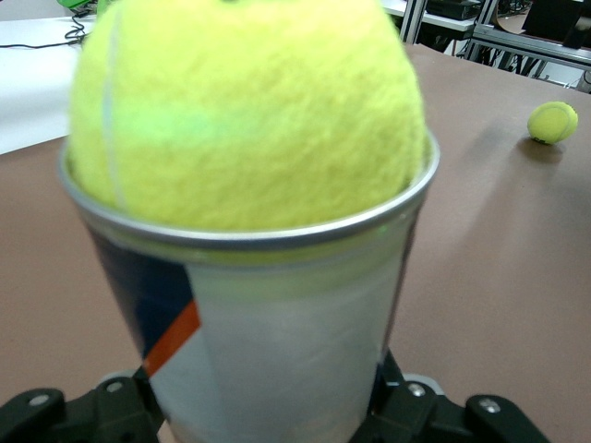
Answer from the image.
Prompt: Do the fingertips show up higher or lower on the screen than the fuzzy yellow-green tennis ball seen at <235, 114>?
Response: The fingertips are lower in the camera image.

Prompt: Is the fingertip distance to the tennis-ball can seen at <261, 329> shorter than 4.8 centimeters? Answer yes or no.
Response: no

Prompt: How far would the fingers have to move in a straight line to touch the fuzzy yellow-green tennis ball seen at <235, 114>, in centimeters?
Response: Around 13.0 centimeters, I'd say.

